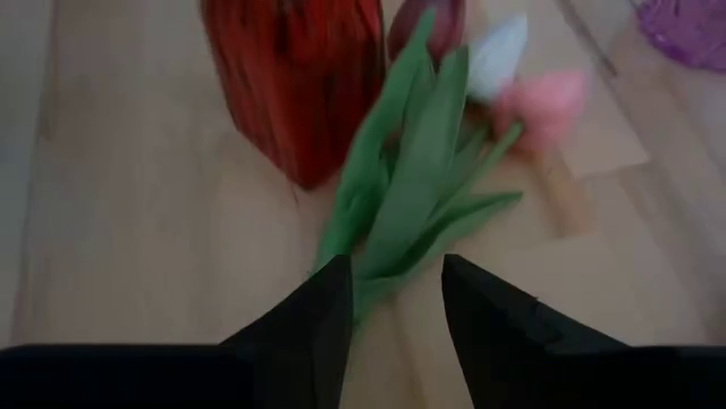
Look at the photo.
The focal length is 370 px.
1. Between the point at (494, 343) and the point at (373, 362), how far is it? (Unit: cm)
6.8 cm
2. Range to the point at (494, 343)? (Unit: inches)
2.8 in
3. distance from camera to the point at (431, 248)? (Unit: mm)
145 mm
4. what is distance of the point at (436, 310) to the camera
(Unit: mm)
138 mm
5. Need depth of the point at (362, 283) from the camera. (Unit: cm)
13.6 cm
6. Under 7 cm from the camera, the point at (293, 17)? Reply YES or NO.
NO
